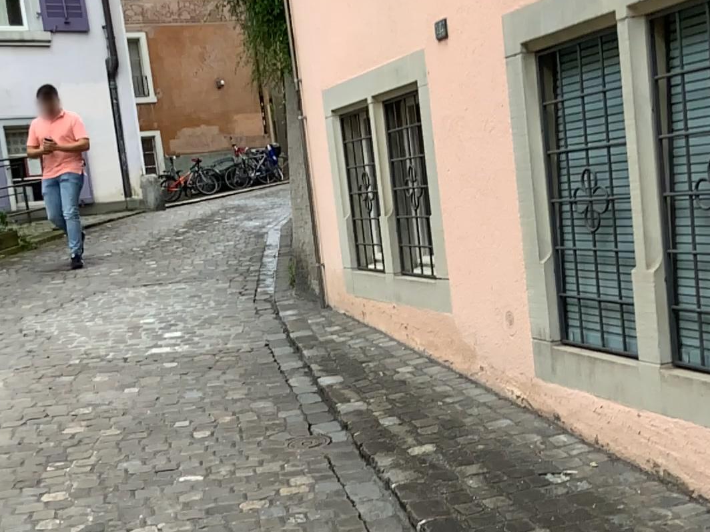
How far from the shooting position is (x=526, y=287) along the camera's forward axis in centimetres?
410

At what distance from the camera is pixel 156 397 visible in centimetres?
500

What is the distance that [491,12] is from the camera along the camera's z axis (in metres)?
4.09

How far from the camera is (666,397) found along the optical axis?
3334mm

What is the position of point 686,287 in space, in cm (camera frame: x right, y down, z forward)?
(103, 7, 324)

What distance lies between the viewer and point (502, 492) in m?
3.35

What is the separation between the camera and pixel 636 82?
327 centimetres

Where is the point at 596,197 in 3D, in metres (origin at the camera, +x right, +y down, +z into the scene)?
(0.85, -0.24, 3.71)

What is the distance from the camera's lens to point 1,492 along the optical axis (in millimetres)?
3894

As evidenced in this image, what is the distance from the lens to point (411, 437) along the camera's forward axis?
3970 millimetres

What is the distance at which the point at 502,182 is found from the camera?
4191 mm
